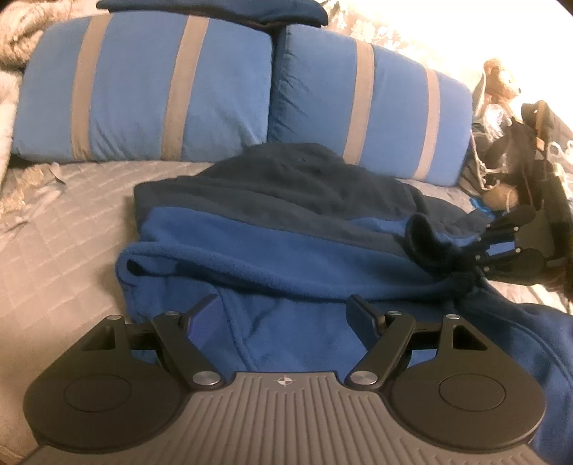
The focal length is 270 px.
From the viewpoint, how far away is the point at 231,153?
1.629ft

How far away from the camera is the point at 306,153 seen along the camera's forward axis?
478mm

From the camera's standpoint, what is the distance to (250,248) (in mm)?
300

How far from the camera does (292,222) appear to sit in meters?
0.34

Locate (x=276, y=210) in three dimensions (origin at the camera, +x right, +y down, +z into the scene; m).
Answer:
(-0.009, -0.041, 0.352)

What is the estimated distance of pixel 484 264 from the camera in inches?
10.67

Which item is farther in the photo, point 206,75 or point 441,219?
point 441,219

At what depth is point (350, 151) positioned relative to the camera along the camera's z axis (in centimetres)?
55.5

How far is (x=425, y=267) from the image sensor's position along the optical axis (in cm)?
33.5

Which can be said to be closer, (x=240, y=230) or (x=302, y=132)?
(x=240, y=230)

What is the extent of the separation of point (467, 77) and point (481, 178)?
383 millimetres

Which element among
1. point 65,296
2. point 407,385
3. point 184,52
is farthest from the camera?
point 184,52

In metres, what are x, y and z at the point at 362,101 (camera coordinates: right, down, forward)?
(0.172, -0.304, 0.506)

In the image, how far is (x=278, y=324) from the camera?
24.0 cm

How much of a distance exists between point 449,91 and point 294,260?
65.5 cm

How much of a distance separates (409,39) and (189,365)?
33.98 inches

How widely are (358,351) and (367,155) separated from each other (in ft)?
1.54

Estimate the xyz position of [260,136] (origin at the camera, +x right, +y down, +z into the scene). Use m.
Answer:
(-0.045, -0.208, 0.498)

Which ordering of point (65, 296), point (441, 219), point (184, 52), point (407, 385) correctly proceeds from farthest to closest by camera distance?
point (441, 219)
point (184, 52)
point (65, 296)
point (407, 385)

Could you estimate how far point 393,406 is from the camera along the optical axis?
0.05 m

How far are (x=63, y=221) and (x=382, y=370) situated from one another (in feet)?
1.45

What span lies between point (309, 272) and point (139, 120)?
0.40 metres

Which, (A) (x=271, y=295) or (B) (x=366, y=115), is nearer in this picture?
(A) (x=271, y=295)
